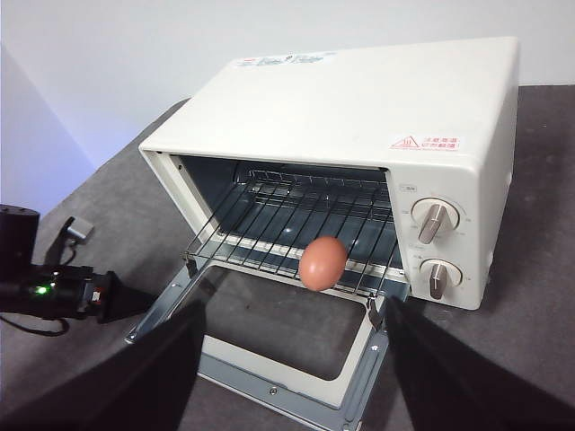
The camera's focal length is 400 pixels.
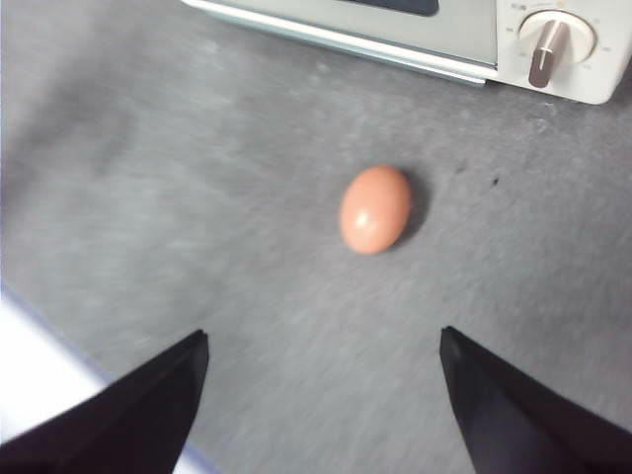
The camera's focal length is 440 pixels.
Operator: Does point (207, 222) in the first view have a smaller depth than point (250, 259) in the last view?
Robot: no
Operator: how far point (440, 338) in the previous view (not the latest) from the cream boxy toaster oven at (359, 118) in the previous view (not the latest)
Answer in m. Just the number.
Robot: 0.294
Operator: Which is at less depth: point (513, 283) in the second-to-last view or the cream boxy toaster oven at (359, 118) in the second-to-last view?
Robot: cream boxy toaster oven at (359, 118) in the second-to-last view
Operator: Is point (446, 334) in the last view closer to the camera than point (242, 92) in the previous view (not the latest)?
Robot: yes
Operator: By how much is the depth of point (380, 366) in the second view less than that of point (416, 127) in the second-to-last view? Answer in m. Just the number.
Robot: 0.043
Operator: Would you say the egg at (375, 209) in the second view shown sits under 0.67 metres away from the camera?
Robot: yes
